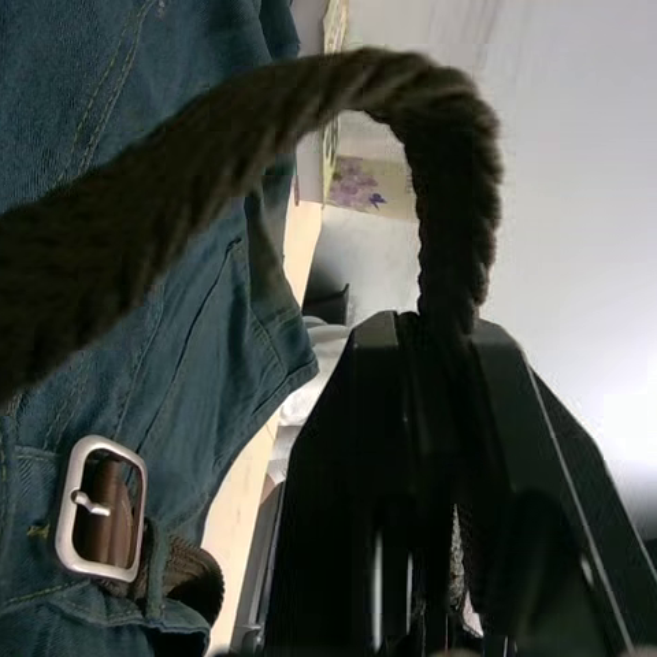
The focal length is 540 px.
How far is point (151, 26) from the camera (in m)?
0.174
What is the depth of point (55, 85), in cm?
13.2
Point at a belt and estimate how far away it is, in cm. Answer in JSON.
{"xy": [103, 546], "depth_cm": 17.5}
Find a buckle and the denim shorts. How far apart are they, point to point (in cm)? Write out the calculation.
Buckle: pixel (100, 516), depth ≈ 17.4 cm
Denim shorts: pixel (58, 82), depth ≈ 13.3 cm
Offset across the image ≈ 12.5 cm
Depth offset = 17.4 − 13.3 = 4.1 cm
Straight-line distance = √(offset across the image² + depth offset²) = √(12.5² + 4.1²) = 13.2 cm
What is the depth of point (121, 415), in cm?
19.0
